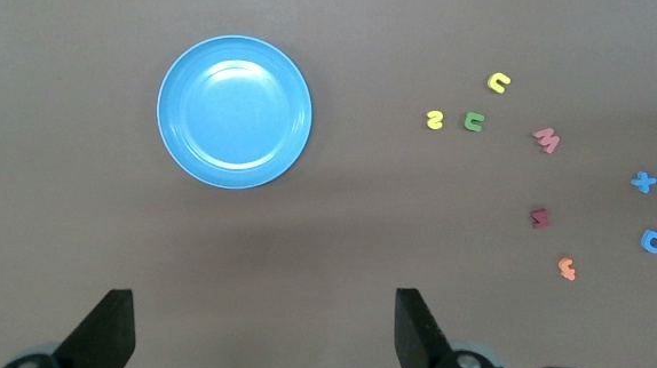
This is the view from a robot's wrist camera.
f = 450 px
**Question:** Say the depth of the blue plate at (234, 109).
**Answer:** approximately 583 millimeters

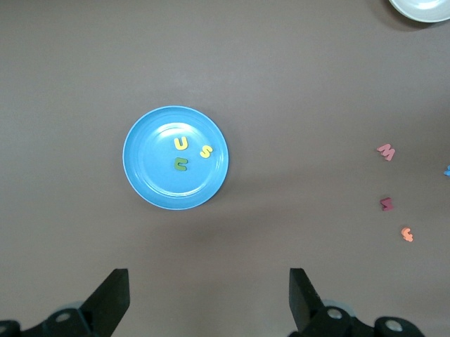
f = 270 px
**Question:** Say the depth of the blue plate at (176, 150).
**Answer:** approximately 526 millimeters

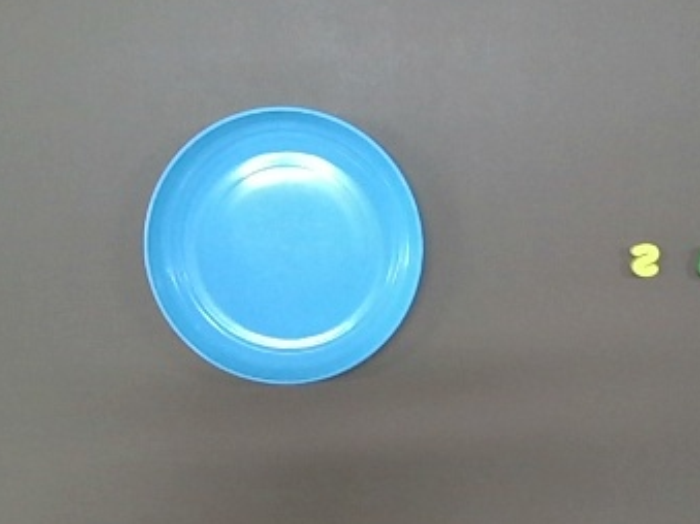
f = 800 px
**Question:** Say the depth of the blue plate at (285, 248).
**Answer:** approximately 584 millimeters

